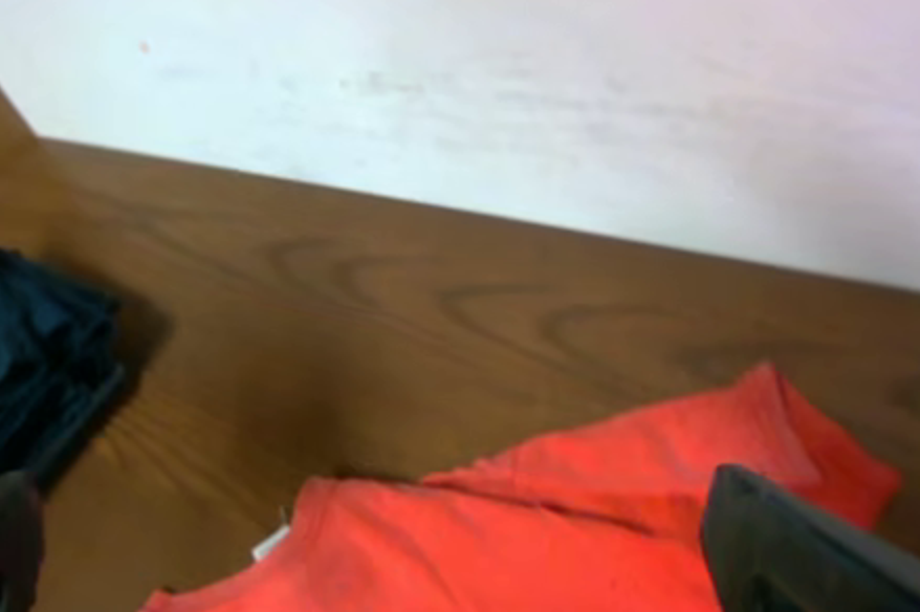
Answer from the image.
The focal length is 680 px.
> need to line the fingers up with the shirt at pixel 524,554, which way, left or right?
Right
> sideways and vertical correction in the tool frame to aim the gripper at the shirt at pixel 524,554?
Right by 10.4cm, down by 28.6cm
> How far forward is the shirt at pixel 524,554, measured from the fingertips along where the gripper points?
26.4cm
